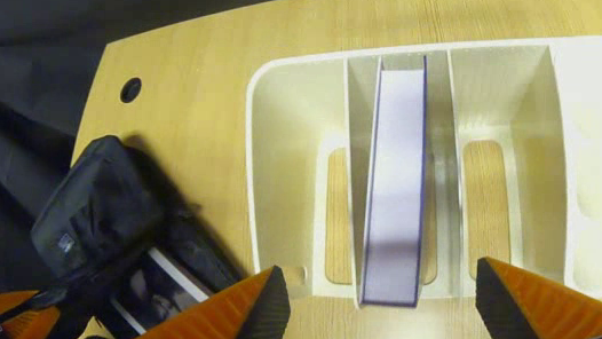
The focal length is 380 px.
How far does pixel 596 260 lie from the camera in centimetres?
20.9

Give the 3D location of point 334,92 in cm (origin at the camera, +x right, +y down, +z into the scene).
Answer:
(3.0, -8.0, 33.0)

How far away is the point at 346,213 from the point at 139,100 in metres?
0.453

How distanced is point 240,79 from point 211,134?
0.104 m

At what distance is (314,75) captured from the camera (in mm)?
299

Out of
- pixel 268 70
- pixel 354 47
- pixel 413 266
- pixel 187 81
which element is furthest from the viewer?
pixel 187 81

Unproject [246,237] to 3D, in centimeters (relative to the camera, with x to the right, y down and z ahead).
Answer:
(-7.2, 10.2, 47.0)

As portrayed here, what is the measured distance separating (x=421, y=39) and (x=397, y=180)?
33.9cm

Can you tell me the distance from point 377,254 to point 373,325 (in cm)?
26.4

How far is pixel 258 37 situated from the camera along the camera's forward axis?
548 mm

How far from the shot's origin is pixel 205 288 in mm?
436

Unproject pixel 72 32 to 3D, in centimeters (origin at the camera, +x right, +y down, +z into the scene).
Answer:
(-49.9, -29.4, 61.2)

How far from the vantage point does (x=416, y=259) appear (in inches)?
6.76

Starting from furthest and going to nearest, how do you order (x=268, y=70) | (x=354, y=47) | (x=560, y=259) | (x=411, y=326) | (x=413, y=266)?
(x=354, y=47) > (x=411, y=326) > (x=268, y=70) > (x=560, y=259) > (x=413, y=266)

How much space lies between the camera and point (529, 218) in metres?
0.307

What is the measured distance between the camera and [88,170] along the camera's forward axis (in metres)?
0.509

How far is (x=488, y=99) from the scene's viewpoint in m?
0.305

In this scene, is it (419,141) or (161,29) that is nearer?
(419,141)

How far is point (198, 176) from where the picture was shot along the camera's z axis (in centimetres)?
52.2

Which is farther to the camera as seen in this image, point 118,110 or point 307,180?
point 118,110

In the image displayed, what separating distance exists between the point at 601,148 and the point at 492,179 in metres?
0.151

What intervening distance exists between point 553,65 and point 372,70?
142mm

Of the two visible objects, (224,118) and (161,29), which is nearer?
(224,118)
